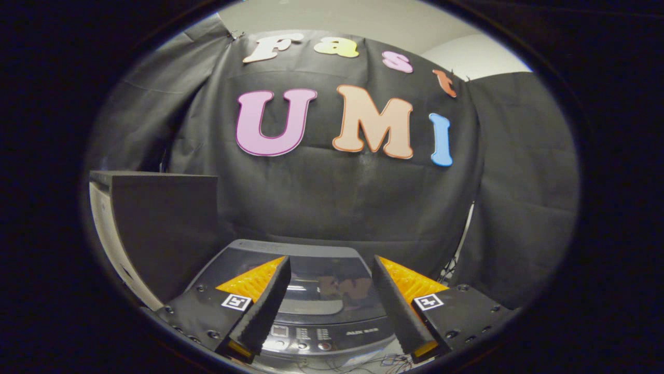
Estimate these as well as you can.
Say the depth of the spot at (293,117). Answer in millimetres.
493
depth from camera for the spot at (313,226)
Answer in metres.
0.579
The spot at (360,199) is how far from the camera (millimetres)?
585
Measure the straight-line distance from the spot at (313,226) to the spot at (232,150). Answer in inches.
16.6
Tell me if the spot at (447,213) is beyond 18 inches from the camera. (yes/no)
Yes
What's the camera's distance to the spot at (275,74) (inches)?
17.7
